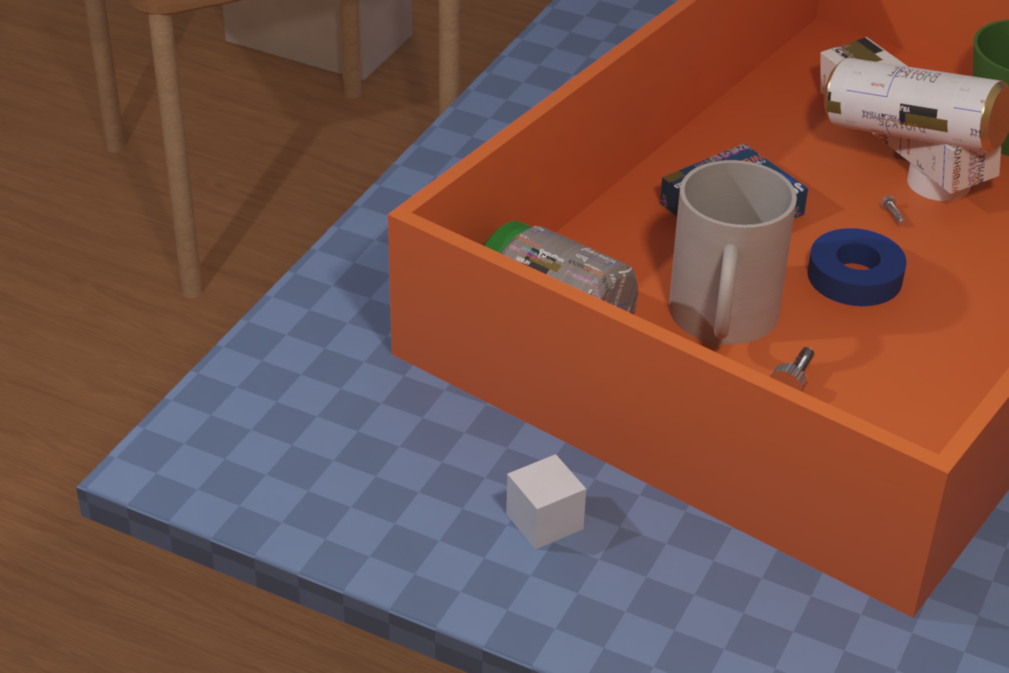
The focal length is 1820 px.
Query: In this picture, how far from the camera is the spot at (268, 518)?
Result: Somewhere near 1.14 m.
Query: I'm wondering how far the can located at (918, 104) is from the bolt located at (891, 206).
Result: It comes to 0.08 m.
Query: the depth at the bolt located at (891, 206)?
Result: 1.39 m.
Query: What's the spatial distance between the spot at (1001, 166) and the spot at (336, 366)?
Result: 0.57 m or so.
